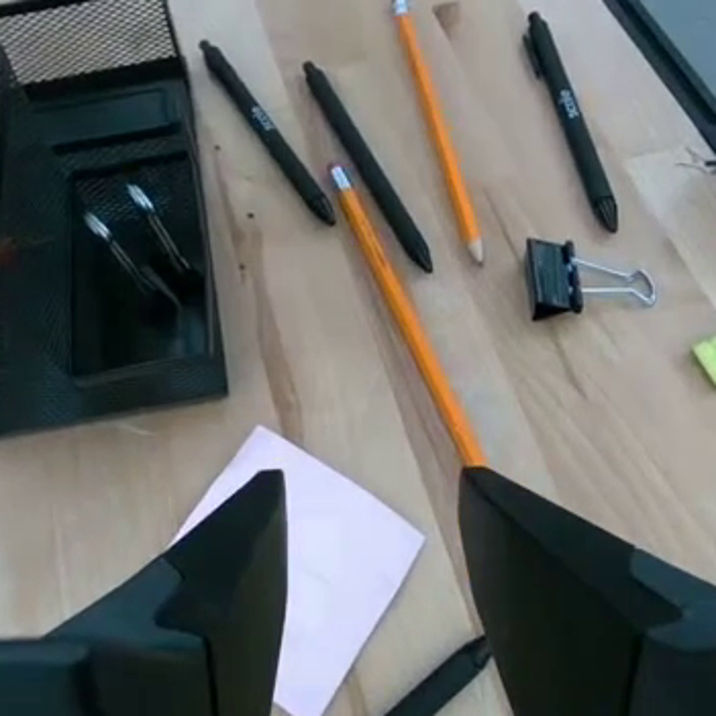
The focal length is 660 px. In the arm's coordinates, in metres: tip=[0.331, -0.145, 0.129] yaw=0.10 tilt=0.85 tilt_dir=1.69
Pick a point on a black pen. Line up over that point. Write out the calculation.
Black pen: pixel (258, 121)
Going straight down, the gripper lands at: (350, 615)
Offset right in the image: about -0.038 m
Offset up in the image: about 0.232 m
Image right, in the arm's axes = (cos(yaw), sin(yaw)) = (cos(0.10), sin(0.10)) = (0.995, 0.100)
Image up, in the arm's axes = (-sin(yaw), cos(yaw)) = (-0.100, 0.995)
Move = offset right * image right + offset up * image up = -0.038 * (0.995, 0.100) + 0.232 * (-0.100, 0.995) = (-0.061, 0.227) m
New position = tip + move = (0.331, -0.145) + (-0.061, 0.227) = (0.270, 0.082) m
Length of the move = sqrt((-0.061)^2 + 0.227^2) = 0.235 m
Lined up already (within 0.02 m)? 0.235 >= 0.02, so no
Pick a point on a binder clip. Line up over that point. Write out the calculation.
Binder clip: pixel (557, 292)
Going straight down, the gripper lands at: (350, 615)
Offset right in the image: about 0.088 m
Offset up in the image: about 0.121 m
Image right, in the arm's axes = (cos(yaw), sin(yaw)) = (cos(0.10), sin(0.10)) = (0.995, 0.100)
Image up, in the arm's axes = (-sin(yaw), cos(yaw)) = (-0.100, 0.995)
Move = offset right * image right + offset up * image up = 0.088 * (0.995, 0.100) + 0.121 * (-0.100, 0.995) = (0.075, 0.129) m
New position = tip + move = (0.331, -0.145) + (0.075, 0.129) = (0.406, -0.016) m
Length of the move = sqrt(0.075^2 + 0.129^2) = 0.149 m
Lined up already (within 0.02 m)? 0.149 >= 0.02, so no
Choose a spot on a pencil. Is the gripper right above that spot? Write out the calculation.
Pencil: pixel (390, 286)
Going straight down, the gripper lands at: (350, 615)
Offset right in the image: about 0.021 m
Offset up in the image: about 0.132 m
Image right, in the arm's axes = (cos(yaw), sin(yaw)) = (cos(0.10), sin(0.10)) = (0.995, 0.100)
Image up, in the arm's axes = (-sin(yaw), cos(yaw)) = (-0.100, 0.995)
Move = offset right * image right + offset up * image up = 0.021 * (0.995, 0.100) + 0.132 * (-0.100, 0.995) = (0.008, 0.133) m
New position = tip + move = (0.331, -0.145) + (0.008, 0.133) = (0.339, -0.012) m
Length of the move = sqrt(0.008^2 + 0.133^2) = 0.133 m
Lined up (within 0.02 m)? 0.133 >= 0.02, so no
